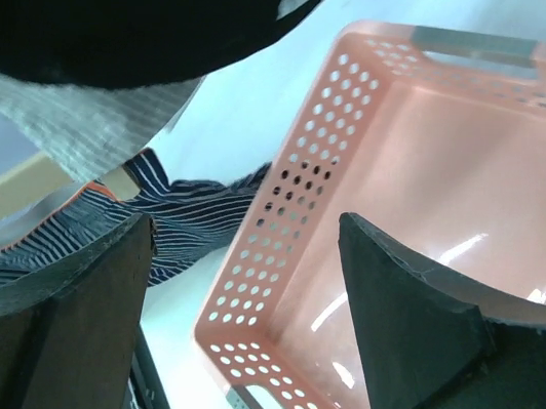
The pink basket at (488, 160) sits 9.8 in from the gripper's fingertips.
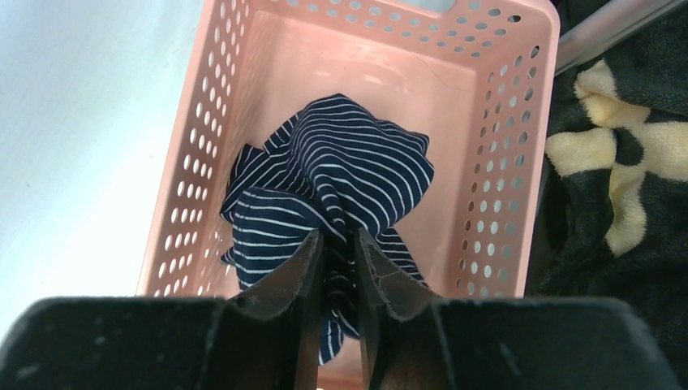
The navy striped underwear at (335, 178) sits 1.2 in from the gripper's fingertips.
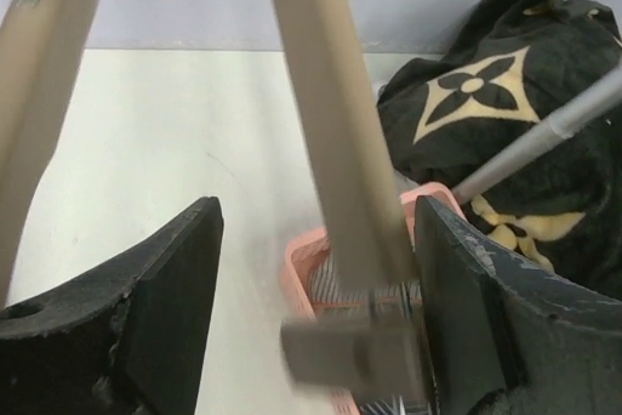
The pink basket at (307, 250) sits 15.7 in from the gripper's fingertips.
